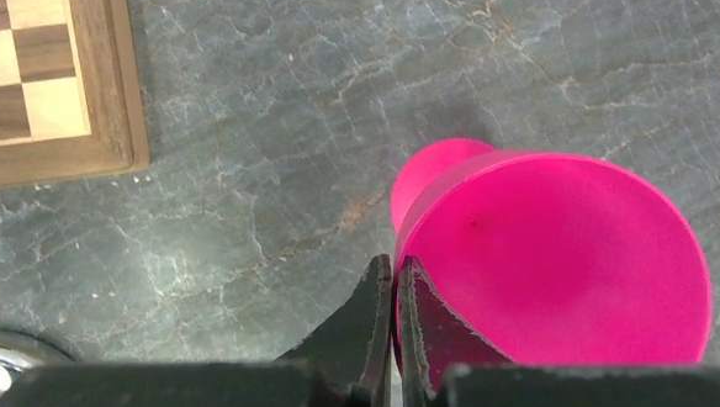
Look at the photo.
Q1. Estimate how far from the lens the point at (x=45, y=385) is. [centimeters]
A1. 3.5 centimeters.

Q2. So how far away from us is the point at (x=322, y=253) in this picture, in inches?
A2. 13.3 inches.

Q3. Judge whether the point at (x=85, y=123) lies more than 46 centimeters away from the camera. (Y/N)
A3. N.

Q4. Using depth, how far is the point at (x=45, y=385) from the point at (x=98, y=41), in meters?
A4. 0.321 meters.

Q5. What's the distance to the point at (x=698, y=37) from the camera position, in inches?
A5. 12.6 inches.

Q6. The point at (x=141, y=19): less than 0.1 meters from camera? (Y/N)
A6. N.

